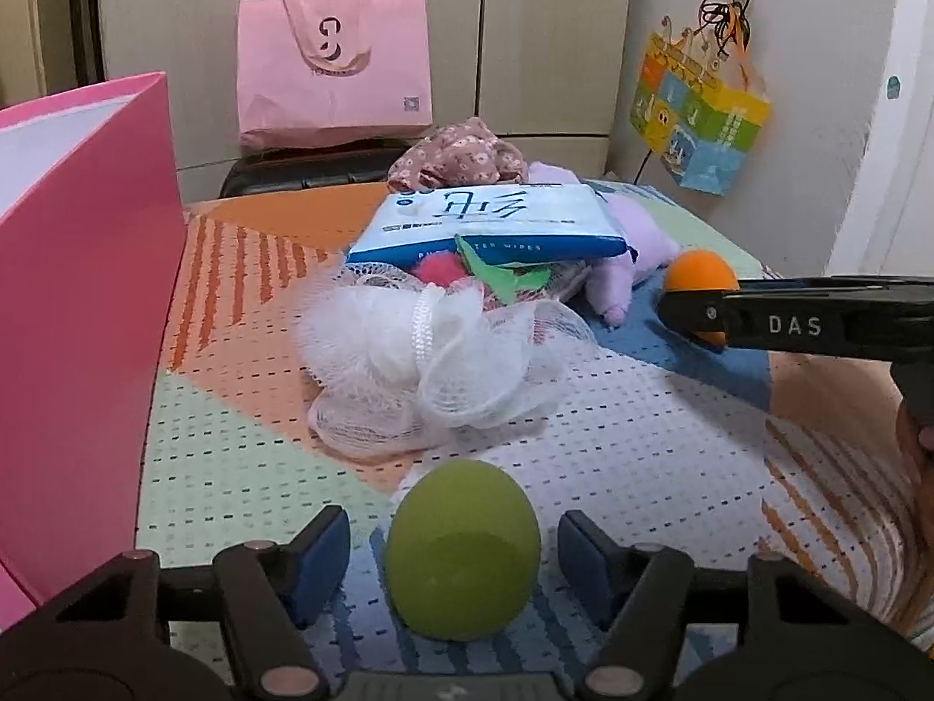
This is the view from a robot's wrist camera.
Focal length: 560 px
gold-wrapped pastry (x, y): not in frame
pixel of the patchwork bedspread: (628, 439)
